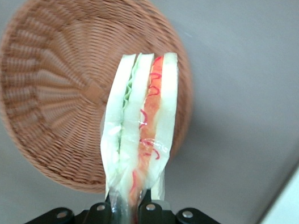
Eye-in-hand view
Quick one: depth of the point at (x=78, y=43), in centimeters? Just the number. 33.8
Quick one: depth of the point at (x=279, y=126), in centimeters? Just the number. 31.1
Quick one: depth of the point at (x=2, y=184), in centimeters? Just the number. 43.1
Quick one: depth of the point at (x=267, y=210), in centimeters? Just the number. 33.1
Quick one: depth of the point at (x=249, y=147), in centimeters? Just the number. 32.4
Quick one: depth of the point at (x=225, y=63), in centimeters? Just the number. 31.2
